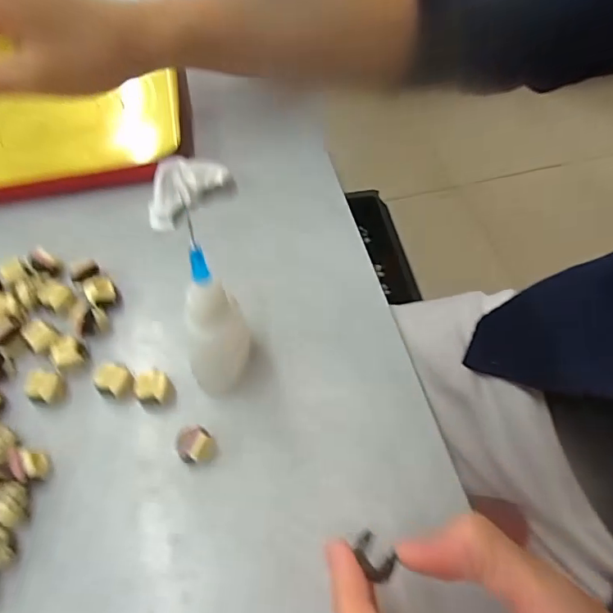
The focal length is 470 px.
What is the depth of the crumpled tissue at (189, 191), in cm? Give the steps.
Opposite edges: (149, 222), (227, 168)
True size ≈ 5.8 cm
Size in pixels = √((227 - 149)² + (222 - 168)²) = 95 px
Distance from the camera = focal length × true size / size in pixels = 470 × 5.8 / 95 = 28.7 cm
